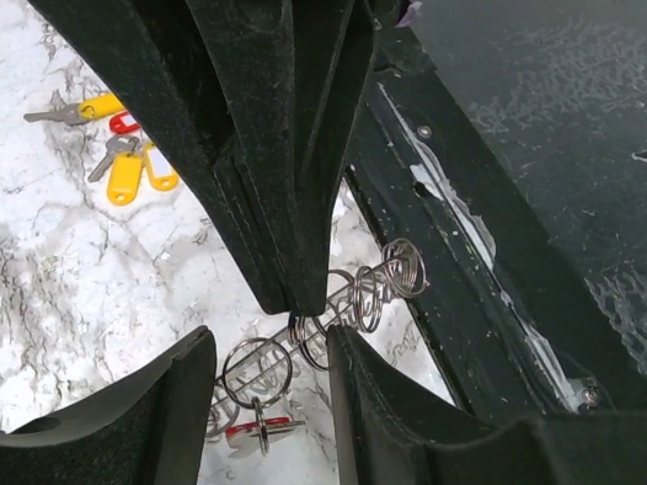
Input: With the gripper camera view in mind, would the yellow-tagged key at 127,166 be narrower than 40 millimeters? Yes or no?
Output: Yes
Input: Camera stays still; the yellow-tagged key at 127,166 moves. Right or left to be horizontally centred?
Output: right
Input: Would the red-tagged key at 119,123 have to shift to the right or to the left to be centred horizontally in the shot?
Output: right
